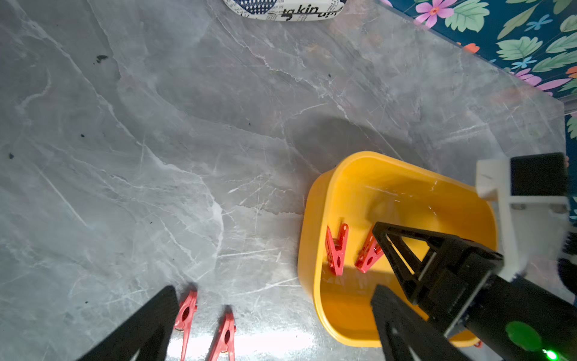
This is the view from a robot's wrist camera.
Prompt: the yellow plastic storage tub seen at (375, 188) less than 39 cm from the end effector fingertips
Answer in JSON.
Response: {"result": true}

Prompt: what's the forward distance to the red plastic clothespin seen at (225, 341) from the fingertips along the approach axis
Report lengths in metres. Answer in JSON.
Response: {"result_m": 0.048}

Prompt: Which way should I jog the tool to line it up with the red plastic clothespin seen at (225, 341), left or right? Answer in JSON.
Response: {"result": "left"}

